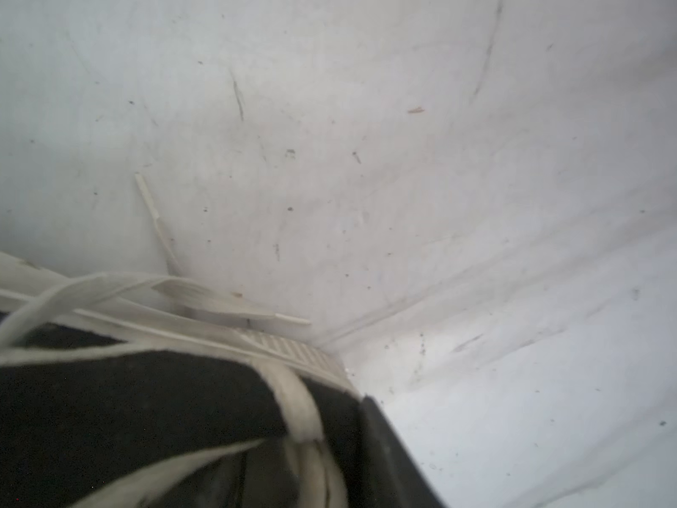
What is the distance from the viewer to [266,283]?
0.116 metres

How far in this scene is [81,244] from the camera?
9.5cm

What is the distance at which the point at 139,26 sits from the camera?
9.2 centimetres

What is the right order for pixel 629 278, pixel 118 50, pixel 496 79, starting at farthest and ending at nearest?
pixel 629 278 > pixel 496 79 > pixel 118 50

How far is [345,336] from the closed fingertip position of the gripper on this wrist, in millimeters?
41

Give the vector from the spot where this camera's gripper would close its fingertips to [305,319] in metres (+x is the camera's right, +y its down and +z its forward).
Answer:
(-0.003, -0.024, 0.028)

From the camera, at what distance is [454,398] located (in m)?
0.148

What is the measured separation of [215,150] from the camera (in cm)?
10.4

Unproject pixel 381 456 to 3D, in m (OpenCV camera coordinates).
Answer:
(0.010, 0.046, 0.072)

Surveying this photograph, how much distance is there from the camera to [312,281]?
0.122m

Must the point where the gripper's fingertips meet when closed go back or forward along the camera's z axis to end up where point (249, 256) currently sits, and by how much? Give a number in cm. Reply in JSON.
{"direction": "forward", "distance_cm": 1.8}

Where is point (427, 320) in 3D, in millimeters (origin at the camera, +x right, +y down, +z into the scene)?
(40, 29, 139)

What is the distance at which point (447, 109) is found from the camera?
0.129 m

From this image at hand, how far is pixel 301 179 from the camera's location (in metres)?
0.115

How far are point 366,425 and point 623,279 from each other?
164 mm

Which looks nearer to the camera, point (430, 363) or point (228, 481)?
point (228, 481)

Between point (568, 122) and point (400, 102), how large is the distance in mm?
82

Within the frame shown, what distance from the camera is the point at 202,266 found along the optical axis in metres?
0.108

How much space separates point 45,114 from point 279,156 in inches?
3.27

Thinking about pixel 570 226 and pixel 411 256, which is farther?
pixel 570 226

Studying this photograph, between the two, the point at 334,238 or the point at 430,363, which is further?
the point at 430,363

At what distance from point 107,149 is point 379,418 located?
0.410 ft

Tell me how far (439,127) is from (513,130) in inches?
1.41

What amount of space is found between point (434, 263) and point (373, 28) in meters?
0.094

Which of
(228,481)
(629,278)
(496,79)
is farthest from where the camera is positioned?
(629,278)

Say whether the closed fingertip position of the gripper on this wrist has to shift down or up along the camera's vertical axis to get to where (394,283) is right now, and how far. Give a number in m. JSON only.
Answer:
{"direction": "up", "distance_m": 0.038}

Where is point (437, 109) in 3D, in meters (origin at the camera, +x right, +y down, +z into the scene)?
(0.041, -0.057, 0.128)
